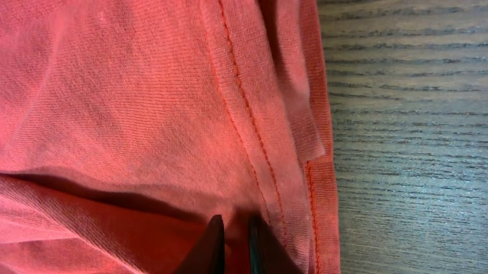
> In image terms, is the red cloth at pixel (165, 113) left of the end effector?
yes
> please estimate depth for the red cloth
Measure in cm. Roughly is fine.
The camera is 9 centimeters from the red cloth.
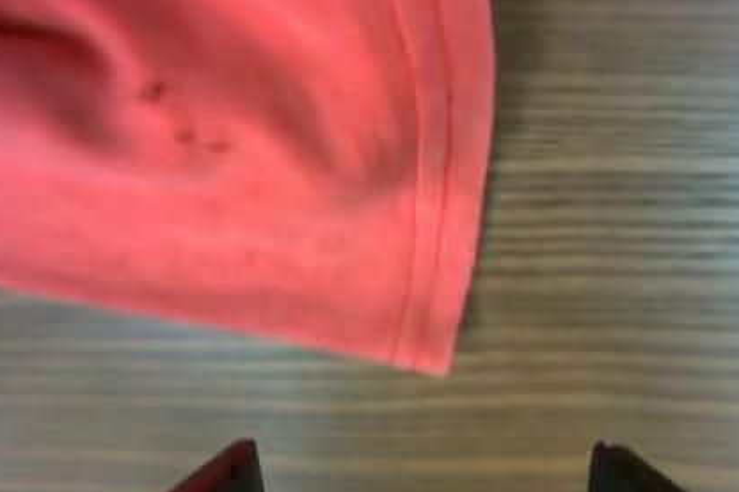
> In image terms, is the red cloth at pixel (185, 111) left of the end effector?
yes
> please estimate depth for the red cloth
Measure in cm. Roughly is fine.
The camera is 11 centimeters from the red cloth.
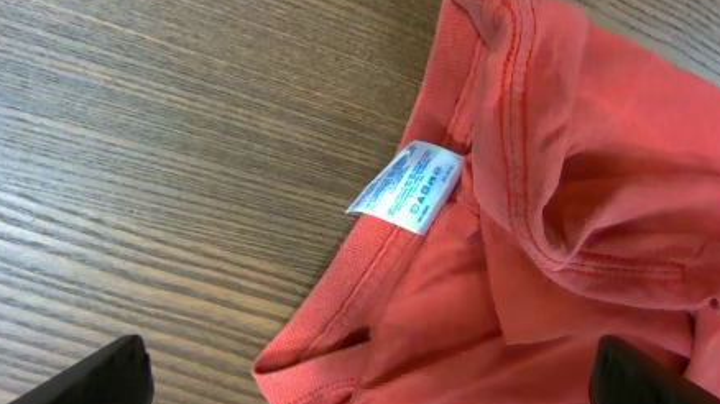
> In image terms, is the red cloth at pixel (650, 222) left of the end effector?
no
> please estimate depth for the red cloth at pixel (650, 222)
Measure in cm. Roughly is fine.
The camera is 20 centimeters from the red cloth at pixel (650, 222).
